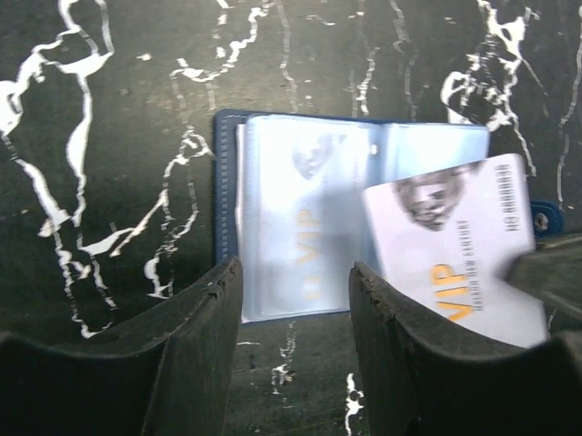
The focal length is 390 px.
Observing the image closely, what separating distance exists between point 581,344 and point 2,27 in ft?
0.648

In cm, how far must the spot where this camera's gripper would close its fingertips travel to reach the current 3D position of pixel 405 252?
4.3

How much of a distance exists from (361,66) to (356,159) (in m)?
0.049

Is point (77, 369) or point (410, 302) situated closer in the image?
point (77, 369)

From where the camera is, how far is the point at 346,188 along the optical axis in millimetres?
193

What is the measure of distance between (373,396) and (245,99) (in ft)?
0.453

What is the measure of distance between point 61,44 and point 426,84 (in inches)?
6.88

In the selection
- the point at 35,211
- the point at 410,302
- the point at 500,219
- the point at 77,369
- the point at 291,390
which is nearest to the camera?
the point at 77,369

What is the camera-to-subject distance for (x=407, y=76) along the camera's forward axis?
0.687ft

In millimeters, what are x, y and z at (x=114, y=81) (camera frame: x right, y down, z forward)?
(-74, -57, 165)

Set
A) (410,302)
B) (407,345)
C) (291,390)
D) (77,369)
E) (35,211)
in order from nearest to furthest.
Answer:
(77,369)
(407,345)
(410,302)
(35,211)
(291,390)

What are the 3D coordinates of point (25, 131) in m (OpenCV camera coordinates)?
(-0.106, -0.034, 0.157)

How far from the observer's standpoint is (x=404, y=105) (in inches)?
8.30

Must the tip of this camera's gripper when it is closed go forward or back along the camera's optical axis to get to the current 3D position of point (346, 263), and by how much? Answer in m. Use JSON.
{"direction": "forward", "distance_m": 0.050}

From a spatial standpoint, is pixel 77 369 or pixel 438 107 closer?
pixel 77 369

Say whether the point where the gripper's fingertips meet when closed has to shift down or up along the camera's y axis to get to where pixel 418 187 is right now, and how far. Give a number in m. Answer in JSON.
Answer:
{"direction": "up", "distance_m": 0.030}

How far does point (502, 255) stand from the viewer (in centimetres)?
14.0

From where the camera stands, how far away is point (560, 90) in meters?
0.246

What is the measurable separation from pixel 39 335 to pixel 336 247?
138mm

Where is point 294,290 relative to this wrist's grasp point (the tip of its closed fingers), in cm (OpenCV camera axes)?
(0.0, 1.6, 4.1)

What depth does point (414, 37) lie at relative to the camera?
0.681ft

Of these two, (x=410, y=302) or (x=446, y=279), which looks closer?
(x=410, y=302)

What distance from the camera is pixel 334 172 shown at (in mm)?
189

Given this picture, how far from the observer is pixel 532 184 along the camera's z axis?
0.816 ft

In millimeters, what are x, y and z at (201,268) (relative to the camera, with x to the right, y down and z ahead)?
(-42, 24, 187)

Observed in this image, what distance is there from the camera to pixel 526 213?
0.134 m

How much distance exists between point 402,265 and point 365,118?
86mm
